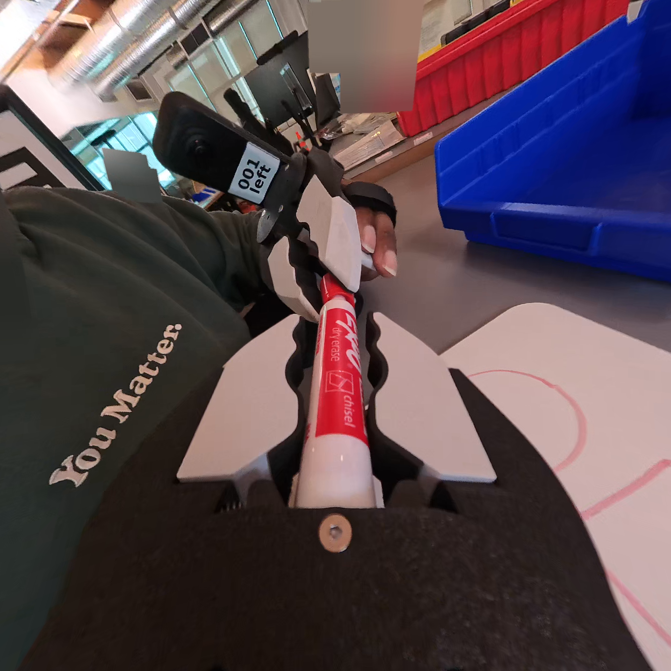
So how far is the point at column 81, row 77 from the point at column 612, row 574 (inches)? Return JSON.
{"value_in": 259.8}
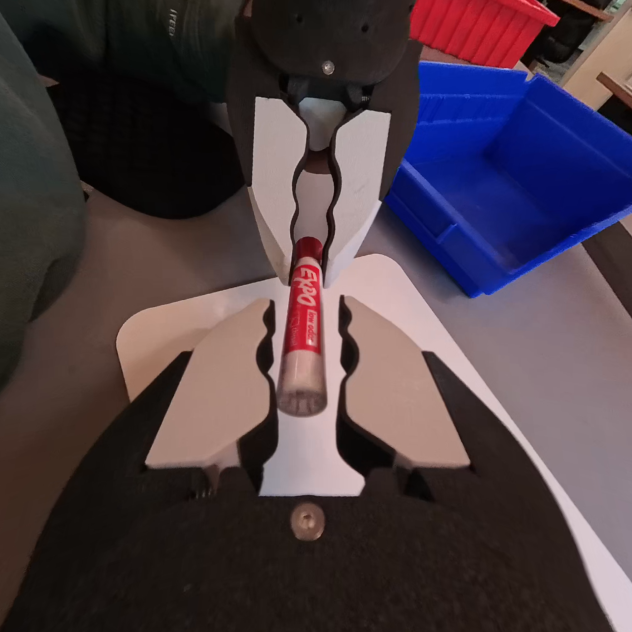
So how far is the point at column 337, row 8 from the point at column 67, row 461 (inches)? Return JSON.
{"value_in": 9.7}
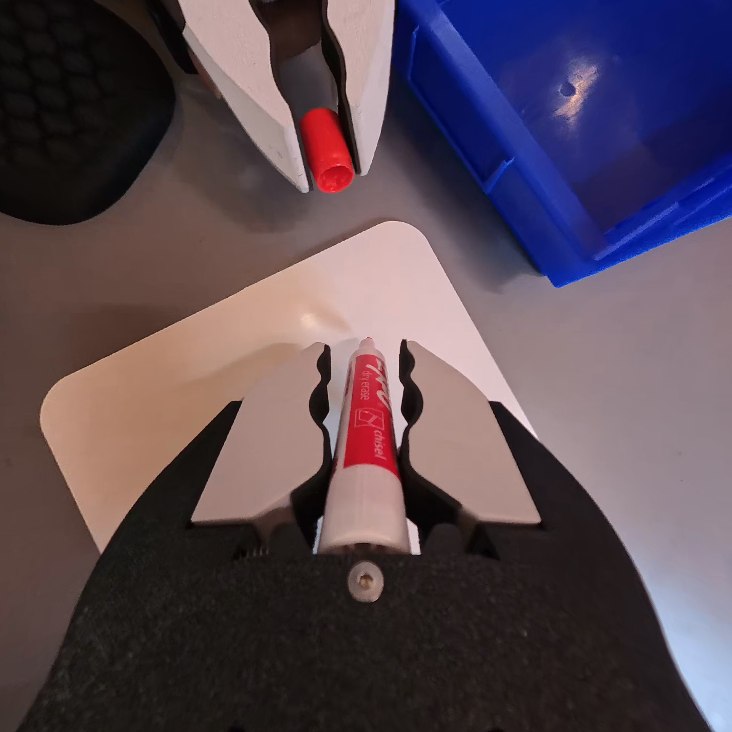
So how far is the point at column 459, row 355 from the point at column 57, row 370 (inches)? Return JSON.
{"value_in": 8.7}
